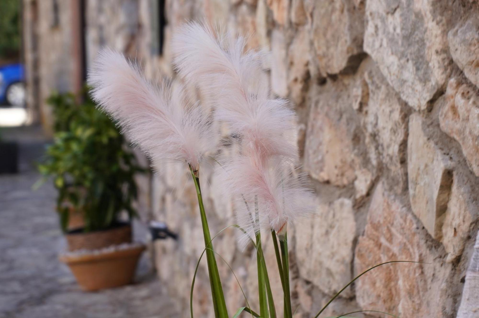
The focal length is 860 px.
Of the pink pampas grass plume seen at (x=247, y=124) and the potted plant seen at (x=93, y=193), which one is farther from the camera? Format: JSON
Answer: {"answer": "potted plant"}
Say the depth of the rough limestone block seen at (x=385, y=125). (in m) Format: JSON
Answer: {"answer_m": 1.77}
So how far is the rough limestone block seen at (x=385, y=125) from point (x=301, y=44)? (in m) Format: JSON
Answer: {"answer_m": 0.45}
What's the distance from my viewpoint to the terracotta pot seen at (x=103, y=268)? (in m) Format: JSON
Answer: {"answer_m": 4.06}
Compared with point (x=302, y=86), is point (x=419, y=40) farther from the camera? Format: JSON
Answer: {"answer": false}
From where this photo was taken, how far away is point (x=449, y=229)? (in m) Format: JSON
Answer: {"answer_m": 1.58}
